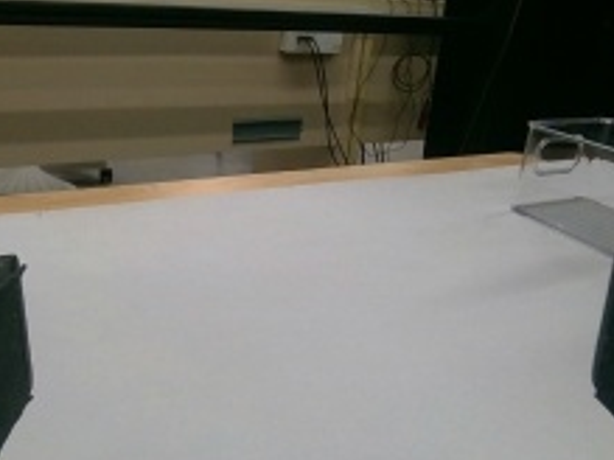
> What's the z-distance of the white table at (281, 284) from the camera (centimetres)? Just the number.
36.2
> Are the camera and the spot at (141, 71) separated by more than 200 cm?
No.
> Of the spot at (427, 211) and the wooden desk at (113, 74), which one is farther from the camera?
wooden desk at (113, 74)
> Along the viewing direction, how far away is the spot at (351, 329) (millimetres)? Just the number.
324
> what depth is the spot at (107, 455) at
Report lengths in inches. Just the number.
8.6
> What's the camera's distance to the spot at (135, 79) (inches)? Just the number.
57.0
